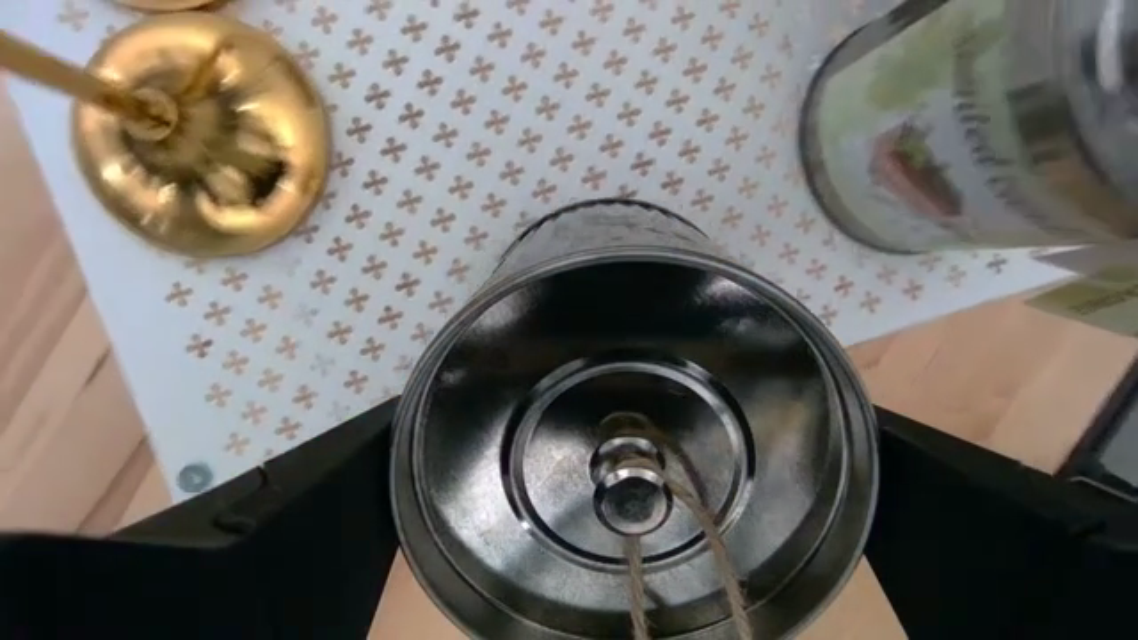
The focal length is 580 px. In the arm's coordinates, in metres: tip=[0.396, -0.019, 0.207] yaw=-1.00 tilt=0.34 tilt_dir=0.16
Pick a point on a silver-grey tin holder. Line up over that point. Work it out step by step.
Silver-grey tin holder: pixel (632, 463)
Spot straight below the gripper: (627, 426)
Error right in the picture ≈ -0.006 m
Error up in the picture ≈ 0.002 m
Picture right, in the arm's axes = (cos(yaw), sin(yaw)) = (cos(-1.00), sin(-1.00)) = (0.540, -0.841)
Picture up, in the arm's axes = (-sin(yaw), cos(yaw)) = (0.841, 0.540)
Move = error right * picture right + error up * picture up = -0.006 * (0.540, -0.841) + 0.002 * (0.841, 0.540) = (-0.002, 0.006) m
Target = tip + move = (0.396, -0.019) + (-0.002, 0.006) = (0.394, -0.013) m
Distance to move = sqrt((-0.002)^2 + 0.006^2) = 0.006 m
Lined up before moving (within 0.02 m)? 0.006 < 0.02, so yes
